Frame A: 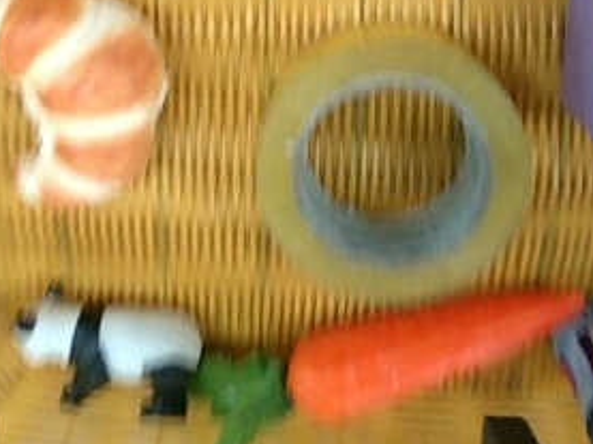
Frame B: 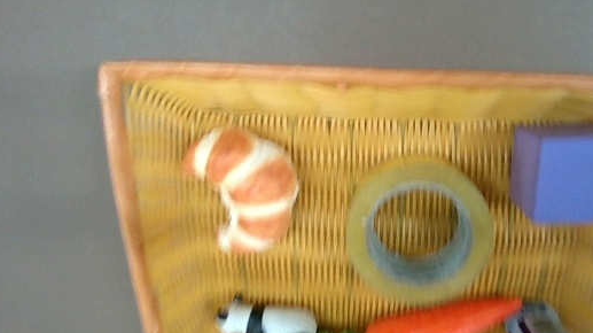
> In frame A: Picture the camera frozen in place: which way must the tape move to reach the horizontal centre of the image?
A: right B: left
B
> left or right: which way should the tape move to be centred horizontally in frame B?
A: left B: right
A
